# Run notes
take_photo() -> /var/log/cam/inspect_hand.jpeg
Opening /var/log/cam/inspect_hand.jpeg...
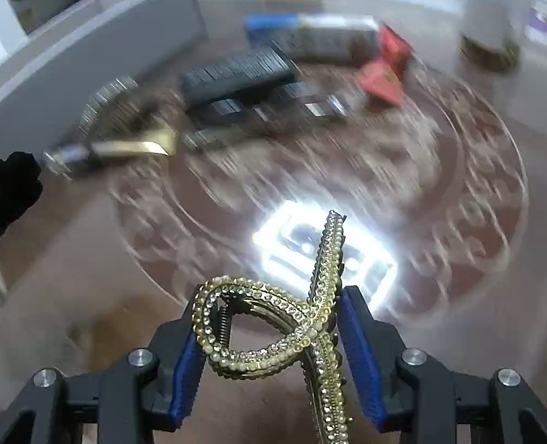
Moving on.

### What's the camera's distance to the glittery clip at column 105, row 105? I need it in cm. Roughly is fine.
27 cm.

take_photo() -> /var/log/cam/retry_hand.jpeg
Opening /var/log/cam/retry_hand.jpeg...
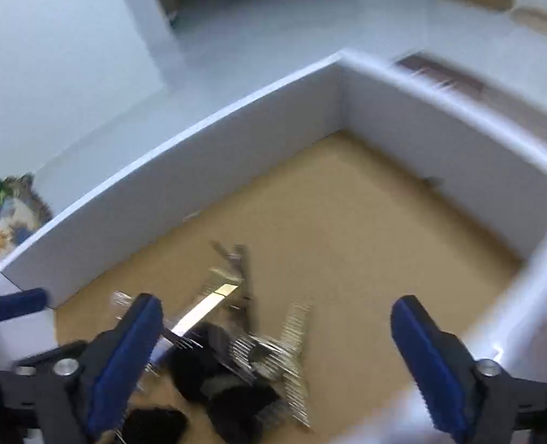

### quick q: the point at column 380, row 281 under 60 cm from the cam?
Yes.

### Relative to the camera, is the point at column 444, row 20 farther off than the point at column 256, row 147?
Yes.

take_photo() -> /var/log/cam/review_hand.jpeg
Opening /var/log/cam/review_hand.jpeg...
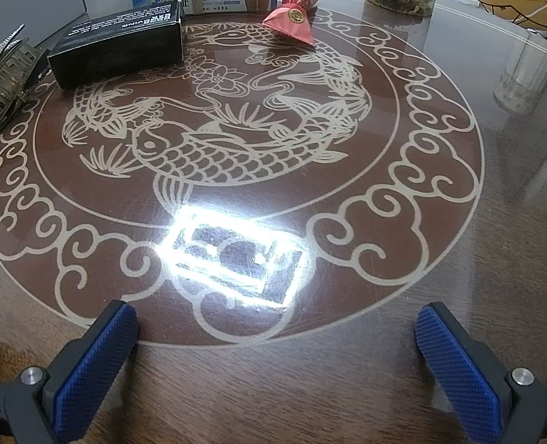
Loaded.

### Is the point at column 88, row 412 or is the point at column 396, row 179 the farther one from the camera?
The point at column 396, row 179.

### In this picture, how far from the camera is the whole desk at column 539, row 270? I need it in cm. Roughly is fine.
12 cm.

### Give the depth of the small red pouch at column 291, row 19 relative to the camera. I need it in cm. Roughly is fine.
22 cm.

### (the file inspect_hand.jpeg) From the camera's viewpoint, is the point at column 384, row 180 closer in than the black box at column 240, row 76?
Yes.

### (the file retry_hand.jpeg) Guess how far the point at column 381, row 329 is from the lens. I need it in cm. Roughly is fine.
24 cm.

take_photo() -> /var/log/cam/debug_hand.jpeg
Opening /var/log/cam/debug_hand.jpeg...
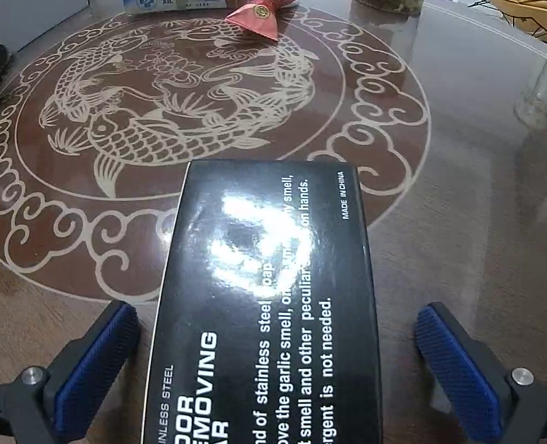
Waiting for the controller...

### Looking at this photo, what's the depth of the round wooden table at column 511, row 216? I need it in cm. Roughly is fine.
14 cm.

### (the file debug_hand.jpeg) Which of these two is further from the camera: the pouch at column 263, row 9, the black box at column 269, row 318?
The pouch.

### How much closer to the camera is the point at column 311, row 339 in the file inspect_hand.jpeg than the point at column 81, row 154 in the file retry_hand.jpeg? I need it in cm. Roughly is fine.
165 cm.

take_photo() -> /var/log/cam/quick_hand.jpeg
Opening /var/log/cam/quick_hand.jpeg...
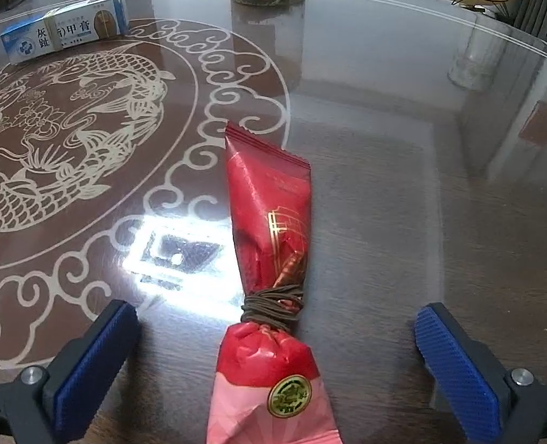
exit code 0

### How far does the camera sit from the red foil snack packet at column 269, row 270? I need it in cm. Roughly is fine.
10 cm.

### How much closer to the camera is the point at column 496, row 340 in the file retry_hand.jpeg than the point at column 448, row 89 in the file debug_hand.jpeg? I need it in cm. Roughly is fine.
8 cm.

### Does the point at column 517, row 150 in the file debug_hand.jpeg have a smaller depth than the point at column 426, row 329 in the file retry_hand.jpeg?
No.

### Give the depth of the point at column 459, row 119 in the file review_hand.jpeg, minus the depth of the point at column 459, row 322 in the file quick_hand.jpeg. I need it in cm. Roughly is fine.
7 cm.

